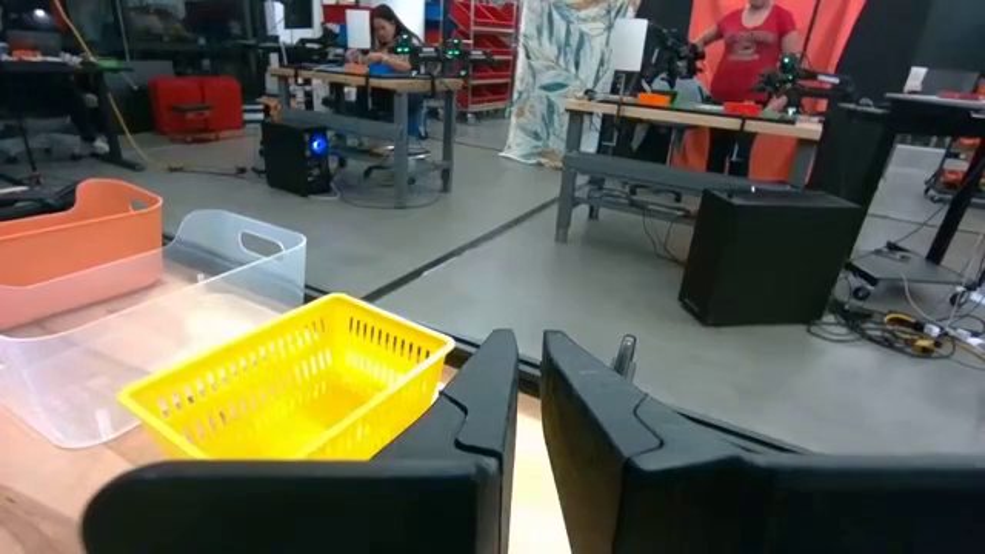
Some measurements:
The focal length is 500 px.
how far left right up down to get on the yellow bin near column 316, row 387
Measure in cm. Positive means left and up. (12.9, -13.6)
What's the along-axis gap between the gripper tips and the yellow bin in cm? 19.5
